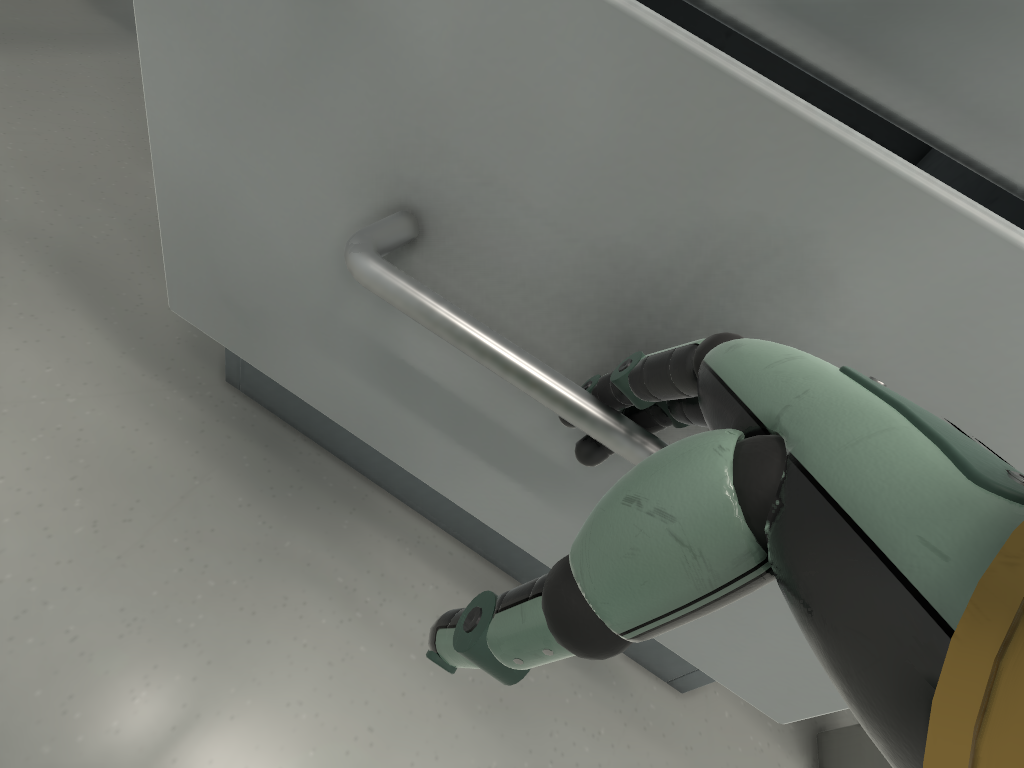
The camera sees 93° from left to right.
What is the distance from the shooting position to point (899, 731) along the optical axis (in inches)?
1.89

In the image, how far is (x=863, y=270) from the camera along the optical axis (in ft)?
0.46

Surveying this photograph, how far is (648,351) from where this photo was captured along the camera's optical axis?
0.18 metres

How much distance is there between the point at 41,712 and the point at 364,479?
0.21m

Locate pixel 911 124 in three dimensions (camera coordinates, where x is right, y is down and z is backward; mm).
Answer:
(113, -73, -137)

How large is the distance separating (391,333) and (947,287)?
0.660 feet

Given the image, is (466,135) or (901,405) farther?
(466,135)

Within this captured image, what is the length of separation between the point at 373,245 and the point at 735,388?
12.9 centimetres

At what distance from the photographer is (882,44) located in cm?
13.1

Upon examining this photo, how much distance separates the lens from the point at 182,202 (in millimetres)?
240

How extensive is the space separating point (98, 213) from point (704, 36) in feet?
2.14

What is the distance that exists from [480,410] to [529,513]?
0.07 metres

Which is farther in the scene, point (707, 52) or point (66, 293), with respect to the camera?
point (66, 293)

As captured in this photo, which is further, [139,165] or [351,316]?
[139,165]

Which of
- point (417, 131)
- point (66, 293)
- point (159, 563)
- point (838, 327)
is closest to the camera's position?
point (838, 327)

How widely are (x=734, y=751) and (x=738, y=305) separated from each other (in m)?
0.37

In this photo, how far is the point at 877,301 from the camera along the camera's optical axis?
14.2cm

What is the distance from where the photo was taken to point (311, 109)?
0.602 ft

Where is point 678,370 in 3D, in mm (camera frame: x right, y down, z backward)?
(42, -3, -124)

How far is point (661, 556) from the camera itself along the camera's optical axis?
2.91 inches

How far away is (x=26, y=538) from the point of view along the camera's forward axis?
0.28 meters

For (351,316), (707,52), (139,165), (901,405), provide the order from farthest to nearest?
1. (139,165)
2. (351,316)
3. (707,52)
4. (901,405)

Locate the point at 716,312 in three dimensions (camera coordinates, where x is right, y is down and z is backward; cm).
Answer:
(6.8, -2.4, -16.3)
